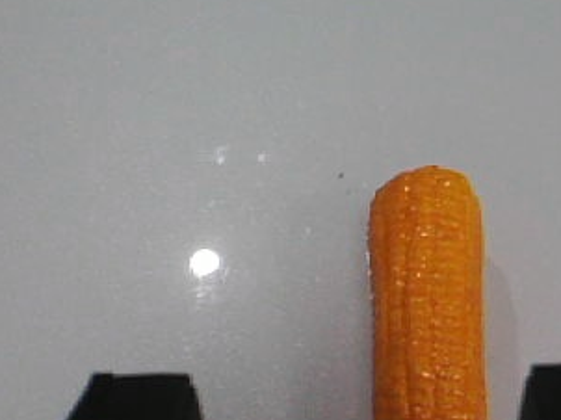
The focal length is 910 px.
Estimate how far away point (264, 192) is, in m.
0.40
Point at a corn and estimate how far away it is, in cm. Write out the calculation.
Pixel: (426, 214)
Edge pixels: (374, 356), (482, 353)
Apparent size = √((482 - 374)² + (356 - 353)²) = 108 px
Actual size ≈ 3.7 cm
Depth = focal length × actual size / apparent size = 910 × 3.7 / 108 = 31.2 cm
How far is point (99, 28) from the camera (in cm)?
46.7
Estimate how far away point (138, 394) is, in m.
0.10
